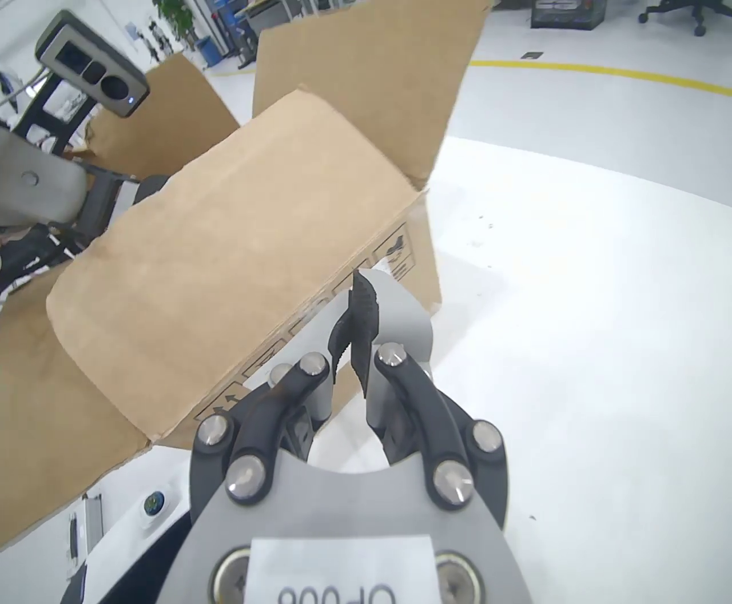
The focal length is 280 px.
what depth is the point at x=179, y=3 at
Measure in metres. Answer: 4.414 m
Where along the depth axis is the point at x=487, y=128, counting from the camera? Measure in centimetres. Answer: 142.6 cm
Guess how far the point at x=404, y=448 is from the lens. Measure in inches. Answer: 2.9 in
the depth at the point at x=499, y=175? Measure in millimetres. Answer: 388 mm
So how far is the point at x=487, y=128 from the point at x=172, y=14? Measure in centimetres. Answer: 652.4 cm
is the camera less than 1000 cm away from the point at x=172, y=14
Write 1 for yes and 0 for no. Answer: 1
